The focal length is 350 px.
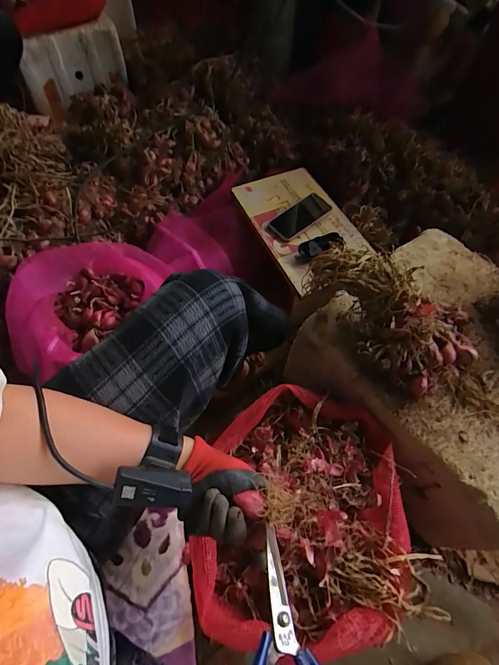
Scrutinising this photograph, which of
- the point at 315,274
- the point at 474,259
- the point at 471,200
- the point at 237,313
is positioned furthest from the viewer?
the point at 471,200

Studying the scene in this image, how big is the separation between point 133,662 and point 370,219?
0.942 m

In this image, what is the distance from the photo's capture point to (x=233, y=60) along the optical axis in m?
1.161

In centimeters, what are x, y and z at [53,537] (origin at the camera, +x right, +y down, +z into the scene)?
(-16.3, 17.0, 28.9)

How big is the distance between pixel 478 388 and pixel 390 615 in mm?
339

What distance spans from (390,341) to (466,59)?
1462 millimetres

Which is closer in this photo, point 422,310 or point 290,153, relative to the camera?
point 422,310

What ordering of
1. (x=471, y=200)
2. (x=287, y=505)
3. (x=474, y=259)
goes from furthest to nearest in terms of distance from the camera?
1. (x=471, y=200)
2. (x=474, y=259)
3. (x=287, y=505)

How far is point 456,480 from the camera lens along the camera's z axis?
19.94 inches

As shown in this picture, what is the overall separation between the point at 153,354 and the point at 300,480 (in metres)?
0.290

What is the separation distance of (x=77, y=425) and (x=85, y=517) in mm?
108

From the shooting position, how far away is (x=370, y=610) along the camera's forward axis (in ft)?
1.410

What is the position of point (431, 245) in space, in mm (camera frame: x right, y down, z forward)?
(365, -175, 699)

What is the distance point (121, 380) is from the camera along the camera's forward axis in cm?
37.7

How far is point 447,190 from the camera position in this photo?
959 mm

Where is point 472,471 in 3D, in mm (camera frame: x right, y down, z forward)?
(319, 199, 498)

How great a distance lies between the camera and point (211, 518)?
0.363 metres

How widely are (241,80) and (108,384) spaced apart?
1.078 metres

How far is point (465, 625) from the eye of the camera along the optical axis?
2.145ft

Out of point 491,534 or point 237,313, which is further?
point 491,534

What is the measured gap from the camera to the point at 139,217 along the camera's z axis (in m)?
0.938

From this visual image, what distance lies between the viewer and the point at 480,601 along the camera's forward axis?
2.204 feet

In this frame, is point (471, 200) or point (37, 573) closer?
point (37, 573)
